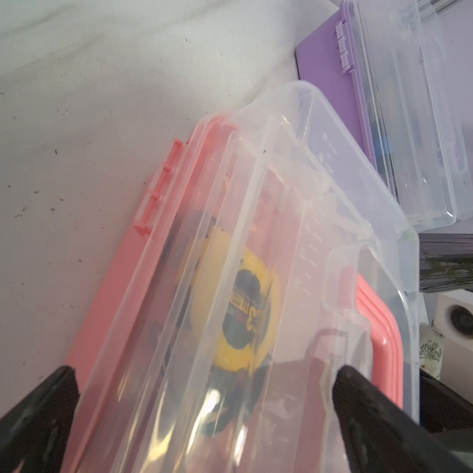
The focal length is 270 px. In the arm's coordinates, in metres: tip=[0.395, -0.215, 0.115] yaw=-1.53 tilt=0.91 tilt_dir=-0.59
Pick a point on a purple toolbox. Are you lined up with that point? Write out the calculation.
Purple toolbox: at (325, 71)
Spot straight below the gripper: (115, 342)
Gap right in the image: about 0.224 m
Gap up in the image: about 0.279 m
Image right, in the arm's axes = (cos(yaw), sin(yaw)) = (cos(-1.53), sin(-1.53)) = (0.041, -0.999)
Image up, in the arm's axes = (-sin(yaw), cos(yaw)) = (0.999, 0.041)
Move = gap right * image right + gap up * image up = 0.224 * (0.041, -0.999) + 0.279 * (0.999, 0.041) = (0.288, -0.212) m
Goal = tip + move = (0.395, -0.215) + (0.288, -0.212) = (0.683, -0.427) m
Length of the move = sqrt(0.288^2 + (-0.212)^2) = 0.358 m
Lined up (within 0.02 m)? 0.358 >= 0.02, so no
